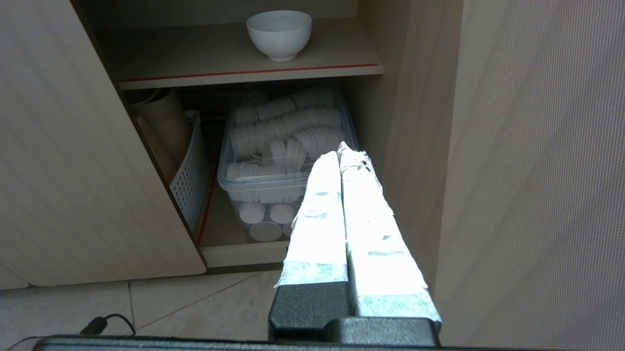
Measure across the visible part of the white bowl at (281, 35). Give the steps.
Actual size ≈ 10.1 cm
Edges: (249, 35), (309, 35)
Apparent size = 309 − 249 = 60 px
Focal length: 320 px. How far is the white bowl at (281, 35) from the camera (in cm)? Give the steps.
Depth = focal length × actual size / apparent size = 320 × 10.1 / 60 = 53.9 cm
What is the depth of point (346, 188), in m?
0.107
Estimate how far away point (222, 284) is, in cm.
79.3
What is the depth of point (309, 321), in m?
0.066
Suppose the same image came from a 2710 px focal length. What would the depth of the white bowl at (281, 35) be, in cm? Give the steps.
Depth = focal length × actual size / apparent size = 2710 × 10.1 / 60 = 456.2 cm
